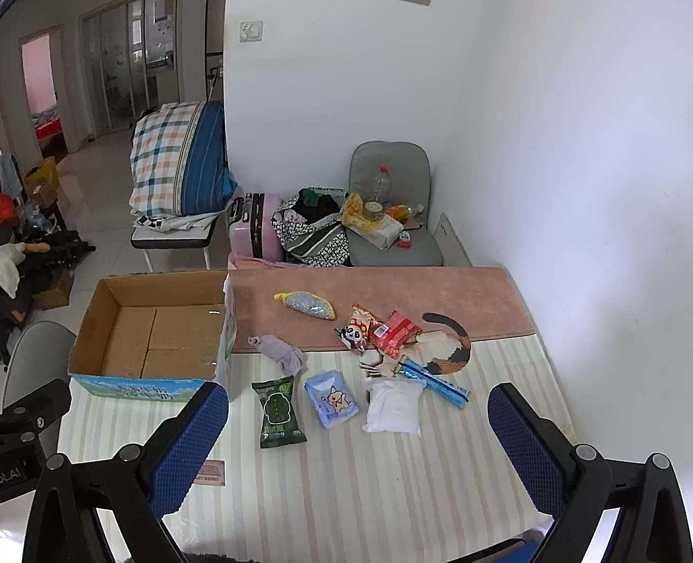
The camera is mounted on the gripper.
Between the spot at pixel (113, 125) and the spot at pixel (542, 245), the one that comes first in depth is the spot at pixel (542, 245).
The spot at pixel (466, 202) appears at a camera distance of 1.133 metres.
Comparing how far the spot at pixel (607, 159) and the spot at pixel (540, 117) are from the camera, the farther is the spot at pixel (540, 117).
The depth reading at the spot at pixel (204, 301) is 0.665 metres.
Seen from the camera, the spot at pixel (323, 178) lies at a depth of 1.423 metres.
